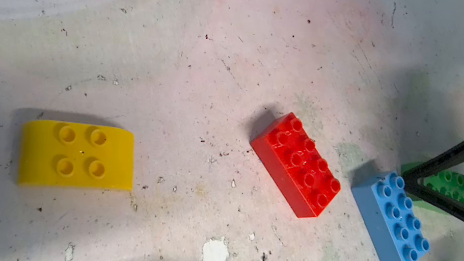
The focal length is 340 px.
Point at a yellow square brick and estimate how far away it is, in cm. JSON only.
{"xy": [69, 154], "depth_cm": 18.1}
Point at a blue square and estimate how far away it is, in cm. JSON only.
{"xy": [385, 205], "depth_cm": 25.9}
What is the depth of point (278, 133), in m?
0.231
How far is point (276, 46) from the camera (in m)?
0.274
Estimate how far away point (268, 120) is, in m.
0.257
